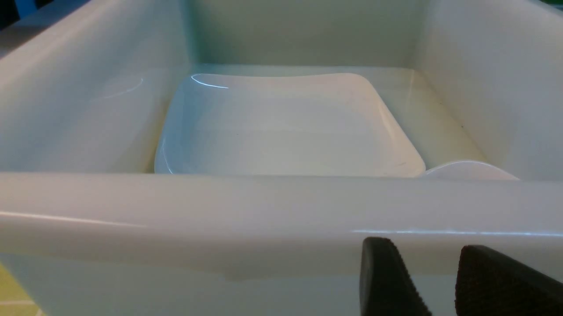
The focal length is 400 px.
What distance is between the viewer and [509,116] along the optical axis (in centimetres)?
33.9

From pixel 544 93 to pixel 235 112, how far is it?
0.920 ft

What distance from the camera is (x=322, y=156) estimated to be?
376 mm

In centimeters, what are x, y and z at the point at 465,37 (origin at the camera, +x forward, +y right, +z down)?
(41.3, 18.9, -13.0)

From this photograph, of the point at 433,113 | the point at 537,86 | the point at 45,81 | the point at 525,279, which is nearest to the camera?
the point at 525,279

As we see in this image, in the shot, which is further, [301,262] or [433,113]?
[433,113]

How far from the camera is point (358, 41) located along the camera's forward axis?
524mm

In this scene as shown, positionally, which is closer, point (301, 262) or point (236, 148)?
point (301, 262)

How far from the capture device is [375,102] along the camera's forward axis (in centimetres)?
45.8

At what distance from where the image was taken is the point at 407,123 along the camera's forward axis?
44.4 cm

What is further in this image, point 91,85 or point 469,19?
point 469,19

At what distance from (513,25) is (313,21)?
0.243m

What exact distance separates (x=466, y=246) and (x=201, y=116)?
0.345 m

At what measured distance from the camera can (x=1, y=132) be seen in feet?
0.566

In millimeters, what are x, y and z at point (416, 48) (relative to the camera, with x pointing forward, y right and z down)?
(528, 177, -153)

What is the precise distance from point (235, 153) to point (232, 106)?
87 mm

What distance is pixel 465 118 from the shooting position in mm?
414

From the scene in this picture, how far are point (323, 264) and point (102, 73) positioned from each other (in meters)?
0.216

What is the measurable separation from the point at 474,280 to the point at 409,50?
475mm

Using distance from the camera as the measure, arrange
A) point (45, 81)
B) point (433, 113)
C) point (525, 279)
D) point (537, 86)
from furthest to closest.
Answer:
point (433, 113), point (537, 86), point (45, 81), point (525, 279)

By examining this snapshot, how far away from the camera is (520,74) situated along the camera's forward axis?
32.6 cm

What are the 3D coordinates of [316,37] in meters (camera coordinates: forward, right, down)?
(0.522, 0.043, -0.164)

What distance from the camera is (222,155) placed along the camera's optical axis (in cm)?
36.9
